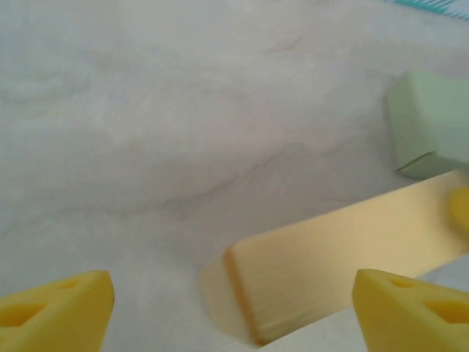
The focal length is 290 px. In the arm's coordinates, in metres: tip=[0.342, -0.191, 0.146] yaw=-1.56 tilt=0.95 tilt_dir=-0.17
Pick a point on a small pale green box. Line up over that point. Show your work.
Small pale green box: at (431, 125)
Where the gripper would land: (188, 305)
Error right in the image: about 0.211 m
Error up in the image: about 0.153 m
Image right, in the arm's axes = (cos(yaw), sin(yaw)) = (cos(-1.56), sin(-1.56)) = (0.011, -1.000)
Image up, in the arm's axes = (-sin(yaw), cos(yaw)) = (1.000, 0.011)
Move = error right * image right + error up * image up = 0.211 * (0.011, -1.000) + 0.153 * (1.000, 0.011) = (0.155, -0.209) m
New position = tip + move = (0.342, -0.191) + (0.155, -0.209) = (0.497, -0.400) m
Length of the move = sqrt(0.155^2 + (-0.209)^2) = 0.260 m
Lined up already (within 0.02 m)? 0.260 >= 0.02, so no
